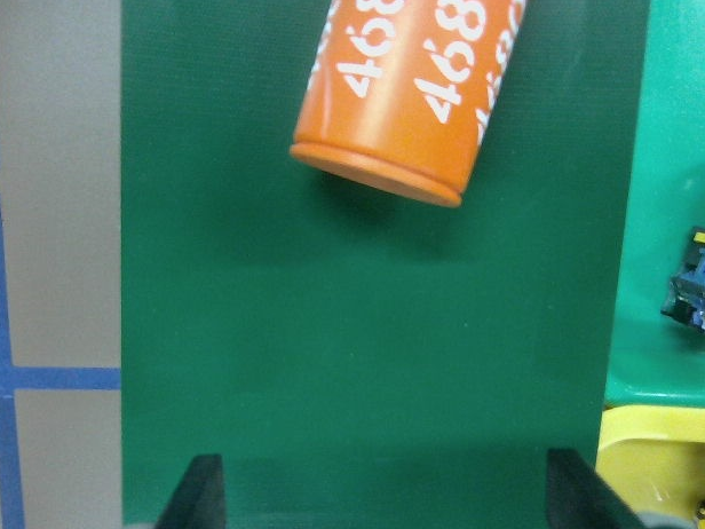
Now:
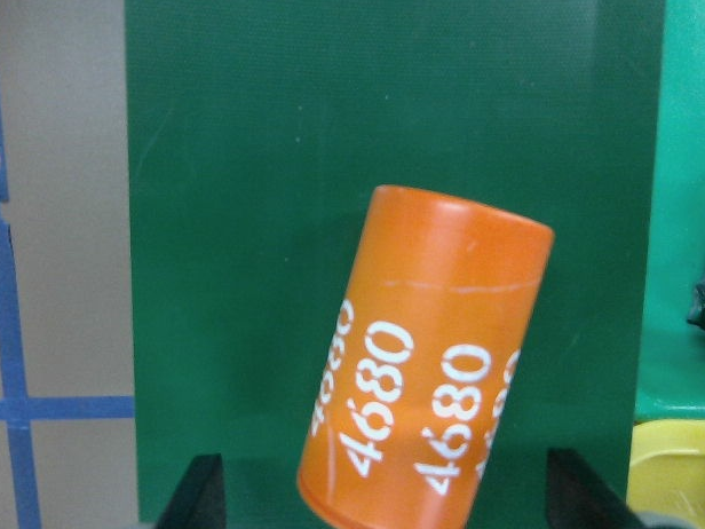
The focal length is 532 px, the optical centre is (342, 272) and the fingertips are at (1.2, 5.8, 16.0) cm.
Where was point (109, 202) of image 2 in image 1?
[100, 174]
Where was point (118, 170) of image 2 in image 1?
[110, 142]
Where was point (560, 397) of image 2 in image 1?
[533, 377]
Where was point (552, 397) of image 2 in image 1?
[526, 377]
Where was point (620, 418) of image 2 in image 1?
[591, 401]
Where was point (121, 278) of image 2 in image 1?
[111, 251]
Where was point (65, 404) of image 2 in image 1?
[50, 374]
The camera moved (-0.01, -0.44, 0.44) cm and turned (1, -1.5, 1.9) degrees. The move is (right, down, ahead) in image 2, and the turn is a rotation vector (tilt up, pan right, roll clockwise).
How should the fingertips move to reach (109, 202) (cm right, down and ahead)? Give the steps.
Match in image 1: (100, 174)
Lens distortion: small, but the shift is too small to rely on once the turn is undone
Estimated depth ≈ 21.8 cm
Right of the camera = (x - centre x) * depth / focal length = (109 - 342) * 21.8 / 532 = -9.5 cm
Down from the camera = (y - centre y) * depth / focal length = (202 - 272) * 21.8 / 532 = -2.9 cm
Offset = (right, down, depth) - fingertips = (-9.5, -2.9, 21.8) - (1.2, 5.8, 16.0) = (-10.7, -8.7, 5.8) cm
Between the fingers? no
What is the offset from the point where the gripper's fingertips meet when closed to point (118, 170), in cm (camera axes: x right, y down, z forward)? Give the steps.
Match in image 1: (110, 142)
Lens distortion: small
With the camera's turn undone = (110, 142) rotated by (-1, 1.5, -1.9) degrees = (123, 161)
Shift in y = 161 - 170 = -9 px, too small to triangulate
Estimated depth ≈ 21.6 cm
Right of the camera = (x - centre x) * depth / focal length = (118 - 342) * 21.6 / 532 = -9.1 cm
Down from the camera = (y - centre y) * depth / focal length = (170 - 272) * 21.6 / 532 = -4.1 cm
Offset = (right, down, depth) - fingertips = (-9.1, -4.1, 21.6) - (1.2, 5.8, 16.0) = (-10.3, -9.9, 5.6) cm
Between the fingers? no
